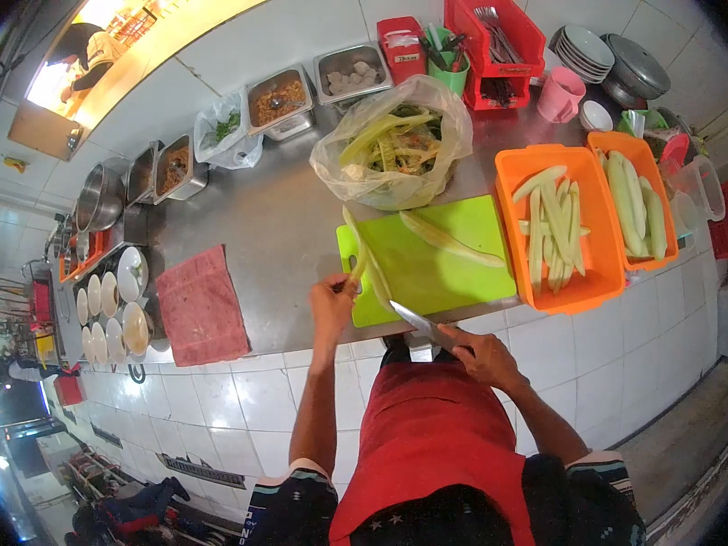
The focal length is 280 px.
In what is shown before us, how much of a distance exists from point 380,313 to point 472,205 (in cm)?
27.8

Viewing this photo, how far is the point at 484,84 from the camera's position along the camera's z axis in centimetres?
46.9

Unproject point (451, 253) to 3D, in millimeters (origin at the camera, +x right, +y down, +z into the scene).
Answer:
(163, -37, 509)

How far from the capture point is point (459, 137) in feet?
1.16

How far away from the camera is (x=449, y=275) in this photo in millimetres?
513

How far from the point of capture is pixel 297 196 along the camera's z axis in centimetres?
60.9

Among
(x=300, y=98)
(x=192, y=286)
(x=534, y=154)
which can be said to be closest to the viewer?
(x=534, y=154)

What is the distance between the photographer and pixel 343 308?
0.42 meters

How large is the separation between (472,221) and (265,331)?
488 millimetres

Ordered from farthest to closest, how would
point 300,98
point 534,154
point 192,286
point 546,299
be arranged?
point 192,286 > point 300,98 > point 546,299 > point 534,154

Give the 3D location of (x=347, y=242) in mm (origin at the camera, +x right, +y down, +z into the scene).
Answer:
(-32, -61, 553)

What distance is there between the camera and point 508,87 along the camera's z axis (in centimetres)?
47.6

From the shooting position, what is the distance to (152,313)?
2.391 feet

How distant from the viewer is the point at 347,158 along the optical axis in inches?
18.25

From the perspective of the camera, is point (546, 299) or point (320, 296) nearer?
point (320, 296)

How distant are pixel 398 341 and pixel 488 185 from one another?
0.95m

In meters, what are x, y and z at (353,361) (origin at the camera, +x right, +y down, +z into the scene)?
(-0.053, 0.454, 1.387)

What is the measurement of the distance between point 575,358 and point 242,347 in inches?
63.82

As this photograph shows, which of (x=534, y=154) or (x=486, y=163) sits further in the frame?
(x=486, y=163)

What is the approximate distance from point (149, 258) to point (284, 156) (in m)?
0.52

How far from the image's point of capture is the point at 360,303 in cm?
53.3

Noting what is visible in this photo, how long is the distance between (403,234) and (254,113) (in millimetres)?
468

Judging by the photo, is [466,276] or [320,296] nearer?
[320,296]
